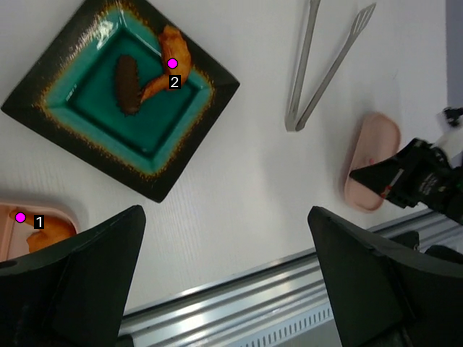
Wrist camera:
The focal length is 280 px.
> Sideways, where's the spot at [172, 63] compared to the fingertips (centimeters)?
left: 7.7
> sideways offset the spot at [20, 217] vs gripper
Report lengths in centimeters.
left: 24.0
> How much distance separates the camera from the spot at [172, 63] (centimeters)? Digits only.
36.0
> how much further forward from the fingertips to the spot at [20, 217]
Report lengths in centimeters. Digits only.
8.7
